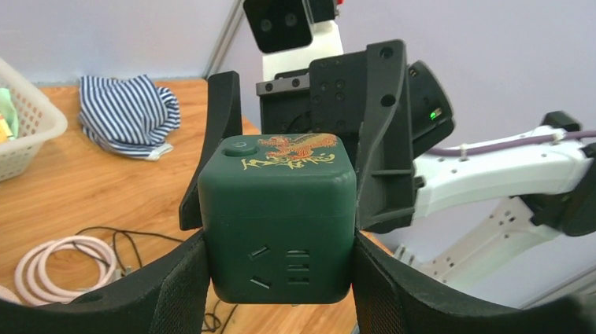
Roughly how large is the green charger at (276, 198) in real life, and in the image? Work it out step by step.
True size ≈ 6.9 cm
Endpoints: (275, 135), (280, 302)
Apparent size = √((280 - 275)² + (302 - 135)²) = 167 px
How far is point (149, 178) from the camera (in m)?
0.600
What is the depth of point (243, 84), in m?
0.976
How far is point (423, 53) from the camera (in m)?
0.723
